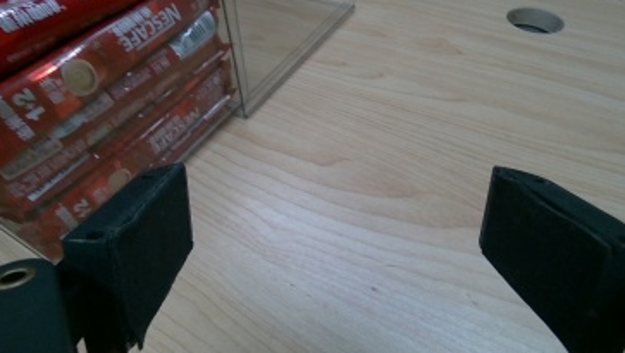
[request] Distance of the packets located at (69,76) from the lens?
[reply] 150 millimetres.
